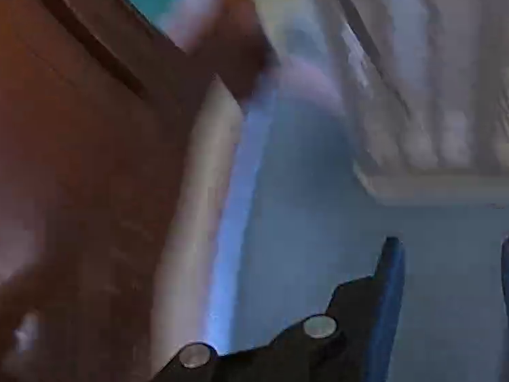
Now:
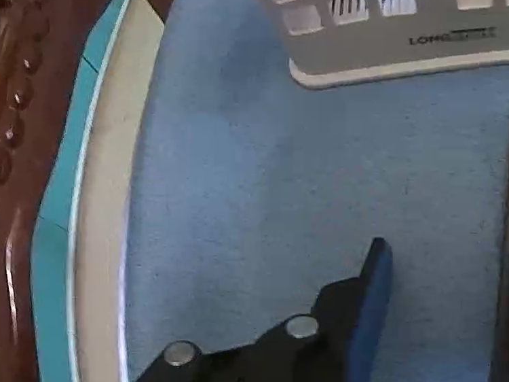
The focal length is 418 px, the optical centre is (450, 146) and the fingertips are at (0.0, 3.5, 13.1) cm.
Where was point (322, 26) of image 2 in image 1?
[394, 151]
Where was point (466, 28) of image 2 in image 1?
[498, 166]
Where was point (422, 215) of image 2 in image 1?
[451, 296]
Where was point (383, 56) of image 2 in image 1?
[433, 175]
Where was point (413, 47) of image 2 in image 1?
[457, 176]
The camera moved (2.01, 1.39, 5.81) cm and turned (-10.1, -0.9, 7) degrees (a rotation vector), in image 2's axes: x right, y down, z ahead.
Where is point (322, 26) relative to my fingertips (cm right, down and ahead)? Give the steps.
Match in image 1: (394, 151)
Lens distortion: too large to triangulate
Estimated depth ≈ 14.2 cm
Right of the camera ≈ -4.6 cm
Down from the camera ≈ -4.4 cm
From the fingertips = (right, down, depth) - fingertips = (-4.6, -4.4, 14.2) - (0.0, 3.5, 13.1) = (-4.6, -7.9, 1.1) cm
Is that point where the fingertips would close? no
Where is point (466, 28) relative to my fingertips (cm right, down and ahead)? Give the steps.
Match in image 1: (498, 166)
Lens distortion: small
With the camera's turn undone = (498, 166) rotated by (10.1, 0.9, -7) degrees = (503, 86)
Disparity in y = 86 - 28 = 58 px
Pixels from centre = 86 - 146 = -60 px
Depth = (focal length * move down - pixels from centre * move ahead) / disparity = (418 * 1.39 - (-60) * 5.81) / 58 = (581.02 - (-348.6)) / 58 = 929.62 / 58 = 16.0 cm
Right of the camera = (x - centre x) * depth / focal length = (466 - 450) * 16.0 / 418 = 0.6 cm
Down from the camera = (y - centre y) * depth / focal length = (28 - 146) * 16.0 / 418 = -4.5 cm
From the fingertips = (right, down, depth) - fingertips = (0.6, -4.5, 16.0) - (0.0, 3.5, 13.1) = (0.6, -8.0, 2.9) cm
Is that point where the fingertips would close? no
